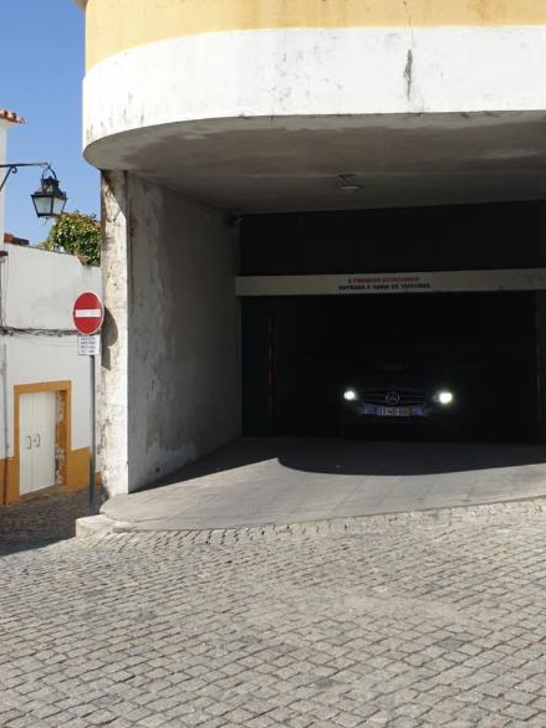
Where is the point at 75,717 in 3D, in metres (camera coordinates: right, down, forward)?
(-1.01, 1.81, 4.68)

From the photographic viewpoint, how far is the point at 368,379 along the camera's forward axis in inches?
560

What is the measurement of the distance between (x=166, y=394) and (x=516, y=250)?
6147mm

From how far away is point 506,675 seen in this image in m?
4.86

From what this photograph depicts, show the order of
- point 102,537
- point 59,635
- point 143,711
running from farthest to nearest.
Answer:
point 102,537
point 59,635
point 143,711

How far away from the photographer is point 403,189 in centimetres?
1323

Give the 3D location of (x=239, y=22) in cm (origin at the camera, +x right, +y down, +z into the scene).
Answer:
(-35, -356, 906)

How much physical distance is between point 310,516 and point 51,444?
38.5 ft

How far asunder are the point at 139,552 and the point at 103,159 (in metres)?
4.88

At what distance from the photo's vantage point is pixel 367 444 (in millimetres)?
14186

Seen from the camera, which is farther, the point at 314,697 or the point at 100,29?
the point at 100,29

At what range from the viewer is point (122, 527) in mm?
9868

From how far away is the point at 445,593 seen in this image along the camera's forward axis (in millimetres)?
6371

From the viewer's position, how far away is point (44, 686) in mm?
5126

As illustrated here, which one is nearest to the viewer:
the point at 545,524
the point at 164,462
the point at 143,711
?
the point at 143,711

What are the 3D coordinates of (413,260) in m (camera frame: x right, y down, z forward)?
(2.35, -1.73, 14.58)

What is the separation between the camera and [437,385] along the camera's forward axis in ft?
45.5

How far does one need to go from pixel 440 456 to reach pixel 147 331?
4.53 m

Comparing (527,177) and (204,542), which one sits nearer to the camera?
(204,542)

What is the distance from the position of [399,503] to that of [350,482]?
152cm

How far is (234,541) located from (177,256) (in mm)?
5214

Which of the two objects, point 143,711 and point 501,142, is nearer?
point 143,711

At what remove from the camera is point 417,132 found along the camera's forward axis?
9650mm
